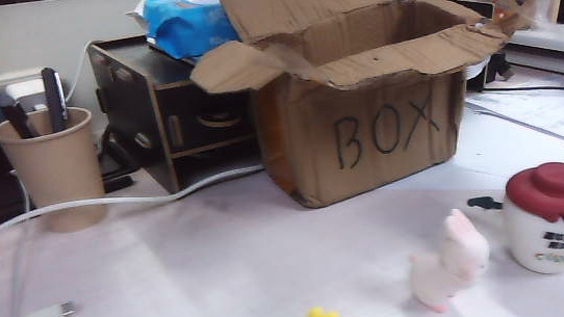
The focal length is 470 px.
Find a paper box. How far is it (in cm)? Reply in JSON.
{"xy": [352, 64], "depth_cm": 35.3}
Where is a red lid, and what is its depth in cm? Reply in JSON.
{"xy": [553, 191], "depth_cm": 30.7}
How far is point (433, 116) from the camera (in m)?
0.469
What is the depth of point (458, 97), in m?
0.475
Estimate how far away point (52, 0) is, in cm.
53.2
